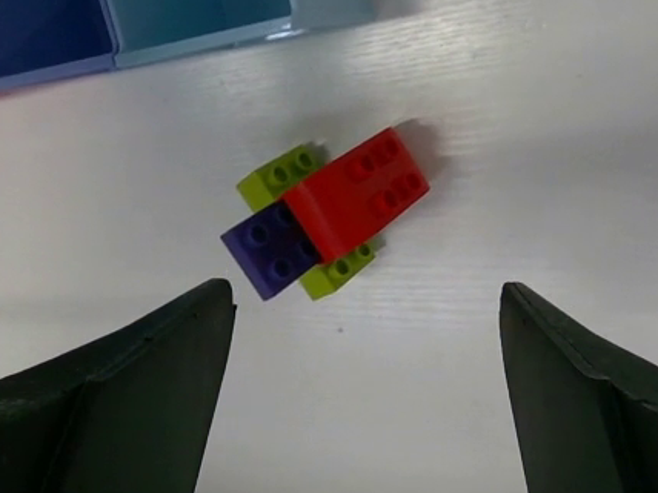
Query: Distance of point (624,252) relative to point (534,321), in cm? A rough figure will do. Reply in plain English.
Result: A string stretched from point (534,321) to point (624,252) would measure 15 centimeters.
Query: Distance of point (335,166) relative to point (541,347), in cm? A rough figure will do. Reply in plain English.
Result: A string stretched from point (541,347) to point (335,166) would measure 13 centimeters.
Query: Distance of point (541,254) relative to point (577,335), in cm? A rough figure will do. Reply in plain English.
Result: A string stretched from point (577,335) to point (541,254) would measure 16 centimeters.
Query: Of the two, point (534,321) and point (541,254), which one is farther back? Reply in plain English.
Result: Checking point (534,321) against point (541,254), the farther from the camera turns out to be point (541,254).
Query: Depth to point (624,252), please. In cm, please. A rough figure will do. Reply in plain English.
Result: Looking through the camera, point (624,252) is about 24 centimeters away.
